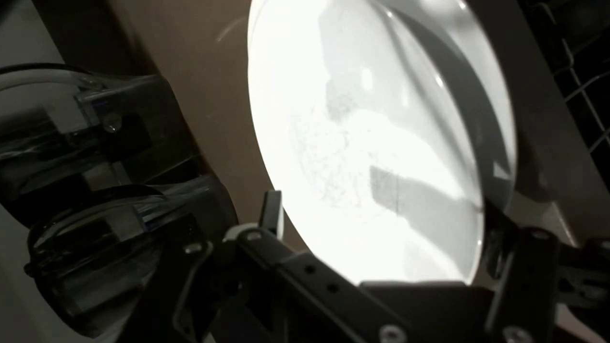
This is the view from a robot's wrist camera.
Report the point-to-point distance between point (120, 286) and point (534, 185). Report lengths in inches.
20.3
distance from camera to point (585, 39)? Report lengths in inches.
13.0
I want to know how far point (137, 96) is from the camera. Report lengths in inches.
21.1
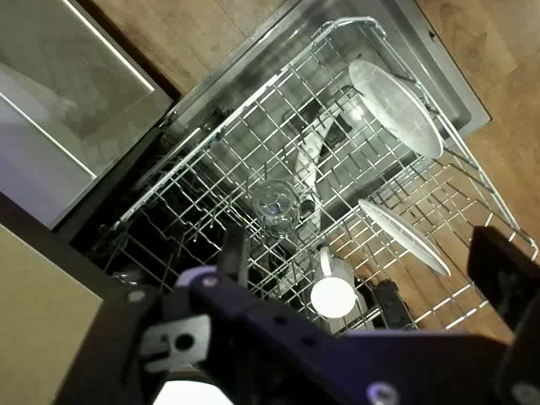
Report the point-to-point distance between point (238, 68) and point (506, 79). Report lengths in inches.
33.1
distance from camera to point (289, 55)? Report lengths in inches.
42.1
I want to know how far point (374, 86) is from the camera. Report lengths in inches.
25.3
